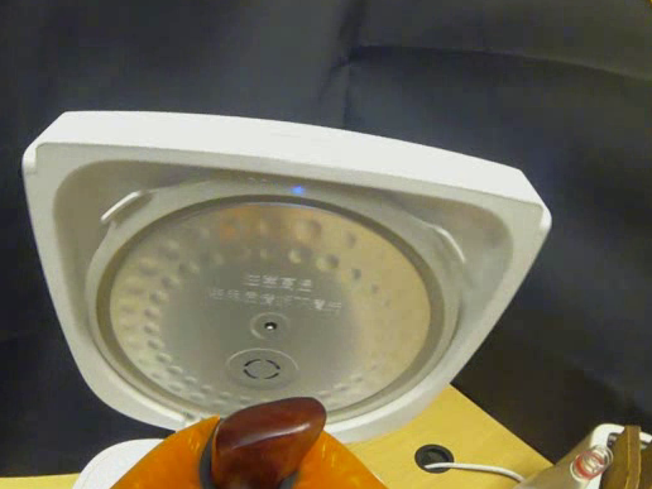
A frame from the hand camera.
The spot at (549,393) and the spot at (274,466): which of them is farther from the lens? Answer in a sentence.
The spot at (549,393) is further away.

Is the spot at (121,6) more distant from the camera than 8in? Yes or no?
Yes.

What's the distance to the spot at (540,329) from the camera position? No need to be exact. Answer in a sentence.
The spot at (540,329) sits about 18in away.

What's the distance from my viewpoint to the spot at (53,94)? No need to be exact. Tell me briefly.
Depth: 19in.

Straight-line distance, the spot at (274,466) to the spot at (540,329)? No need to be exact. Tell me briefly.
~19in

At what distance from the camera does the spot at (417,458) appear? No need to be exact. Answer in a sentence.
It's about 18in away.

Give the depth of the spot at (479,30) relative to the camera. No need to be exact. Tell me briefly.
16in.

